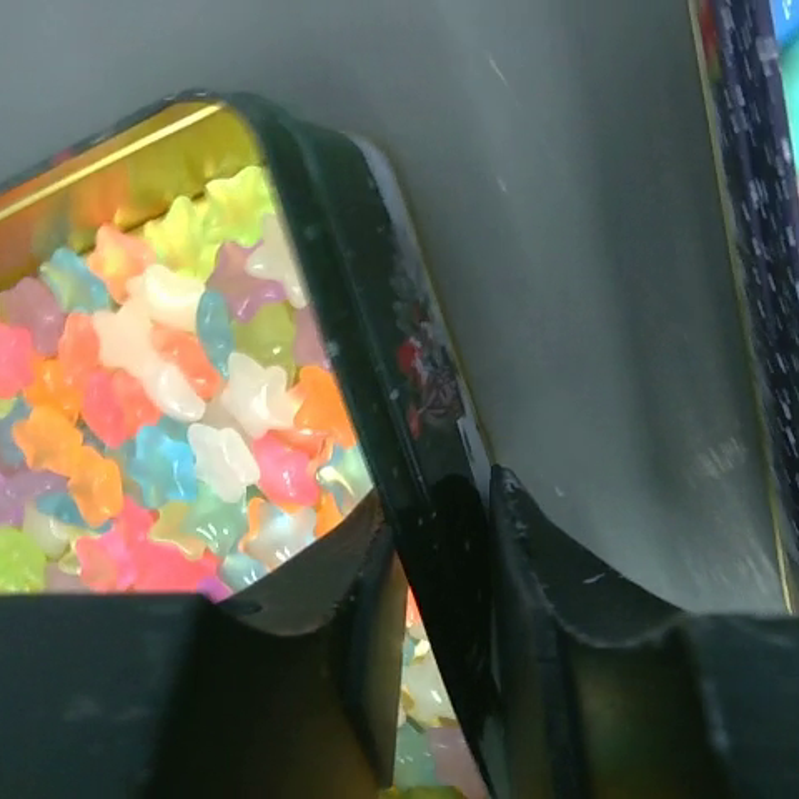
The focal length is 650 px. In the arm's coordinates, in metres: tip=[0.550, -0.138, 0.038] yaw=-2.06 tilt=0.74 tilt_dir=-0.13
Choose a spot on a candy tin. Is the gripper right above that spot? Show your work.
Candy tin: at (178, 345)
Going straight down, the gripper lands at: (465, 468)
Offset right in the picture ≈ -0.068 m
Offset up in the picture ≈ 0.032 m
Picture right, in the arm's axes = (cos(yaw), sin(yaw)) = (cos(-2.06), sin(-2.06)) = (-0.470, -0.883)
Picture up, in the arm's axes = (-sin(yaw), cos(yaw)) = (0.883, -0.470)
Move = offset right × picture right + offset up × picture up = -0.068 × (-0.470, -0.883) + 0.032 × (0.883, -0.470) = (0.060, 0.045) m
New position = tip + move = (0.550, -0.138) + (0.060, 0.045) = (0.610, -0.093) m
Distance to move = √(0.060² + 0.045²) = 0.075 m
Lined up (within 0.02 m)? 0.075 ≥ 0.02, so no
